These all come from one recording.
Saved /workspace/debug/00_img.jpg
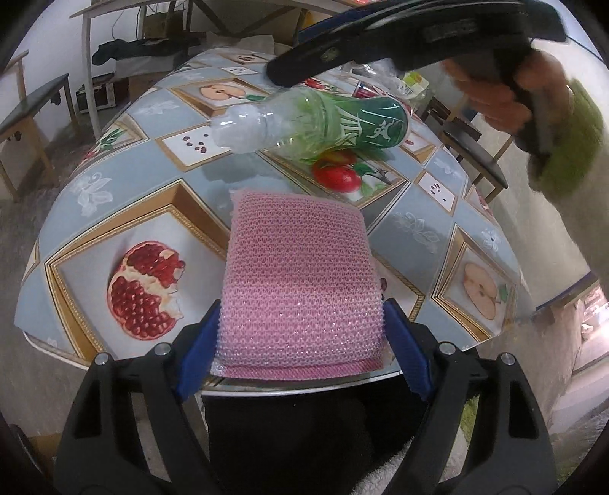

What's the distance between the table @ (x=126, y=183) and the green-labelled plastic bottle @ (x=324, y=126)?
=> approx 17.0 centimetres
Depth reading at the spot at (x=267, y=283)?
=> About 10.3 centimetres from the camera.
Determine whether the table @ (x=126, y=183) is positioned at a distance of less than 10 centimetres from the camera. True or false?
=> False.
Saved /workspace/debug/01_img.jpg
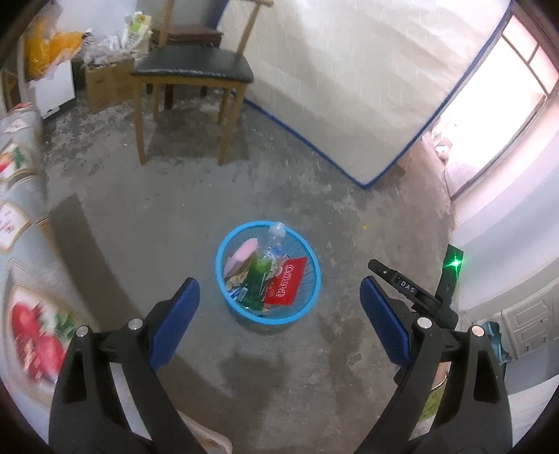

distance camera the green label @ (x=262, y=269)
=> Around 49.1 centimetres.
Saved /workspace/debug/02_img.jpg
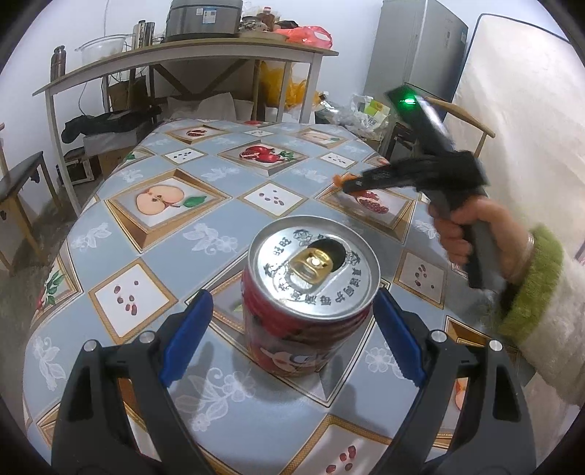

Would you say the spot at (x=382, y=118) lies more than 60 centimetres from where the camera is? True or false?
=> True.
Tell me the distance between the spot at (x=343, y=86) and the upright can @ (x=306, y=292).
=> 226.0 centimetres or so.
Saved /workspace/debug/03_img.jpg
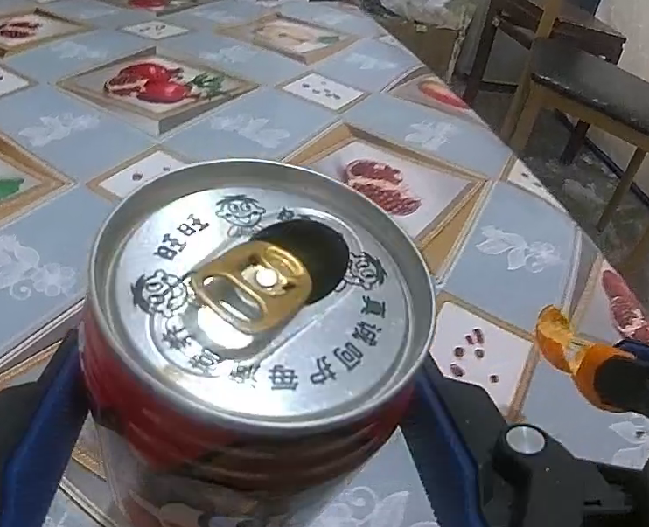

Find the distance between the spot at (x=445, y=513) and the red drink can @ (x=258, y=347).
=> About 4.2 centimetres apart.
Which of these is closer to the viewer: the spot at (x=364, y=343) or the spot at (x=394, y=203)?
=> That's the spot at (x=364, y=343).
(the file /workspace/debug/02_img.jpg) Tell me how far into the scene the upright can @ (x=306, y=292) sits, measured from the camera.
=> Its depth is about 8.5 centimetres.
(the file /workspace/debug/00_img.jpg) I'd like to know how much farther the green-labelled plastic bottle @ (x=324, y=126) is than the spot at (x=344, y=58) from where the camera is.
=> About 9.6 centimetres further away.
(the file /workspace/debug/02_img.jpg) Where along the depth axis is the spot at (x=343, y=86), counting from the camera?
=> 178.1 centimetres from the camera.
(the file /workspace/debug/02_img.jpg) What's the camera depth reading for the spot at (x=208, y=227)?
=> About 22.9 centimetres.
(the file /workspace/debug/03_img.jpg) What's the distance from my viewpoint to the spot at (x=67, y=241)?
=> That's 26.3 centimetres.
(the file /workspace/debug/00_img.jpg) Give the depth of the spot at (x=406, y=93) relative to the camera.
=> 126.3 centimetres, roughly.
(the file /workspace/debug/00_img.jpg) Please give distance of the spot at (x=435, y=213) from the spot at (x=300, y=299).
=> Approximately 21.4 centimetres.
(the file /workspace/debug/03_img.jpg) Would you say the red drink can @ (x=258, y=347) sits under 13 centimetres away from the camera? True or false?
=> True.
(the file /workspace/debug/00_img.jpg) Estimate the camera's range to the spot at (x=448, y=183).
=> It's about 30.3 centimetres away.
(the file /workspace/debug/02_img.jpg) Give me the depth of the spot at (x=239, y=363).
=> Roughly 13.3 centimetres.
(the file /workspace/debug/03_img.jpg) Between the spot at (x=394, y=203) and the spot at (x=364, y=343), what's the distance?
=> Approximately 27.8 centimetres.
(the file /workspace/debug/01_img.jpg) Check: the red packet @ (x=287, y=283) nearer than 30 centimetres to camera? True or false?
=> False.
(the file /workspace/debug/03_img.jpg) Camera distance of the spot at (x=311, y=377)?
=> Estimated at 8.0 centimetres.
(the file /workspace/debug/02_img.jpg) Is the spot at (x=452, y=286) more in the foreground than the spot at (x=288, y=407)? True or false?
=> False.
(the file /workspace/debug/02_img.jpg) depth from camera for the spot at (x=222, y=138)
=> It's roughly 44.2 centimetres from the lens.
